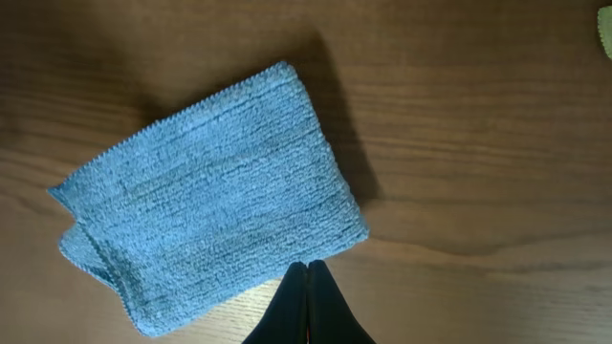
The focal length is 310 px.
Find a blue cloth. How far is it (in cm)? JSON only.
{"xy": [213, 201], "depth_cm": 17.7}
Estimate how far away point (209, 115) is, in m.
0.166
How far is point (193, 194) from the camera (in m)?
0.176
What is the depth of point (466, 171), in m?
0.196
